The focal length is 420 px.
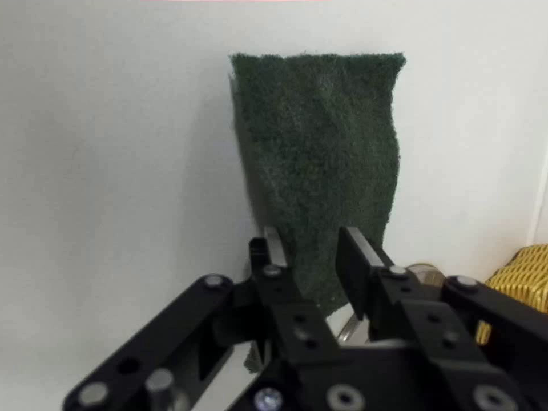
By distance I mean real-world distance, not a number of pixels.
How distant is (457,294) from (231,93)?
11.5cm

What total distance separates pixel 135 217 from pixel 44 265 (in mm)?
36

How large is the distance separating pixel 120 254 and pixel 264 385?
0.324ft

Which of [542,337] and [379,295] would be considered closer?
[542,337]

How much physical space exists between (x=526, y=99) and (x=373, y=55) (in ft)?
0.83

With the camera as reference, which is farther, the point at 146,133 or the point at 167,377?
the point at 146,133

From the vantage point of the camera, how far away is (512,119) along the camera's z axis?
0.39m

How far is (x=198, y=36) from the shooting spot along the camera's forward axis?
0.16 meters

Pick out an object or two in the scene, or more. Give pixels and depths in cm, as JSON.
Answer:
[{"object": "counter", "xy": [75, 228], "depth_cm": 14.5}]

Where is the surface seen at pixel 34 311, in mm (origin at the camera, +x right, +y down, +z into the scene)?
(-85, 38, 142)

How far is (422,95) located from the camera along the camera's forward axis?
0.916 feet

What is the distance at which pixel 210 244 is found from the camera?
188 millimetres

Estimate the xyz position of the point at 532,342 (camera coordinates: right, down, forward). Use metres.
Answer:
(0.061, 0.033, 0.105)

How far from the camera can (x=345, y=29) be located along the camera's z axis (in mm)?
216

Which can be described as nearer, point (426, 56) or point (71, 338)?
point (71, 338)

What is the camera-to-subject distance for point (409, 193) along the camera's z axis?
30.0cm

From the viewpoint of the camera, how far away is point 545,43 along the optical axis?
1.309ft

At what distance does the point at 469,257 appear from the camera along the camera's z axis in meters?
0.41
